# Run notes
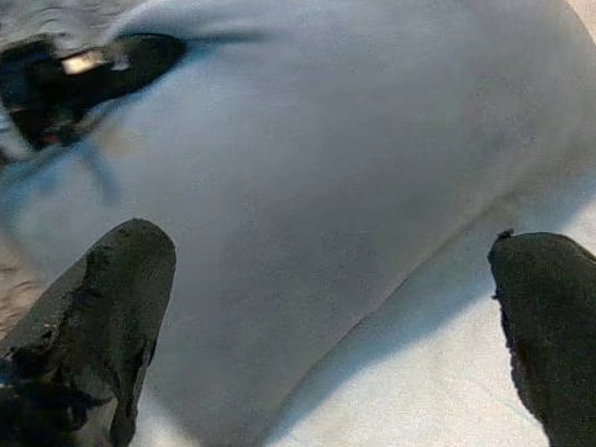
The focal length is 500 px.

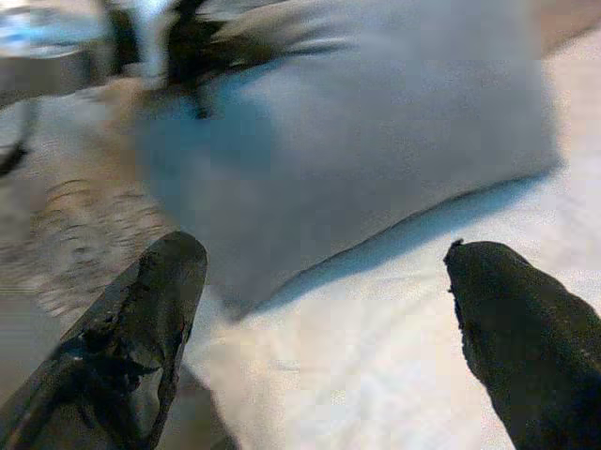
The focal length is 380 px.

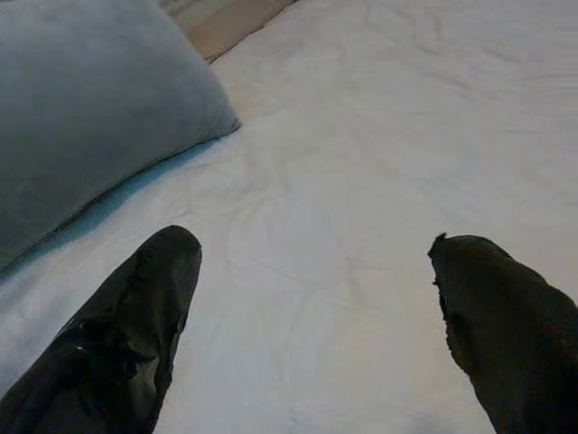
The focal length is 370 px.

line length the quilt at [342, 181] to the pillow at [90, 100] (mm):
272
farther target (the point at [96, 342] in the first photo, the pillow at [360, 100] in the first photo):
pillow at [360, 100] in the first photo
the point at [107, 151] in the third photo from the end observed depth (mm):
290
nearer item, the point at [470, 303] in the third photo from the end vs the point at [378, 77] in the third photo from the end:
point at [378, 77] in the third photo from the end
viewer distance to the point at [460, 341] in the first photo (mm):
309
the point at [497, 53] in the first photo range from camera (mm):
295
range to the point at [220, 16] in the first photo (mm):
273
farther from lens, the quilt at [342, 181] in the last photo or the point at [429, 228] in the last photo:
quilt at [342, 181] in the last photo
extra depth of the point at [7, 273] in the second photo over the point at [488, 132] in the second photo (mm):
59
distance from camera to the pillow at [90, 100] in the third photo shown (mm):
366
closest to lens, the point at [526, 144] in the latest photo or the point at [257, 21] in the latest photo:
point at [526, 144] in the latest photo
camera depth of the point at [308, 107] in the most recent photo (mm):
518
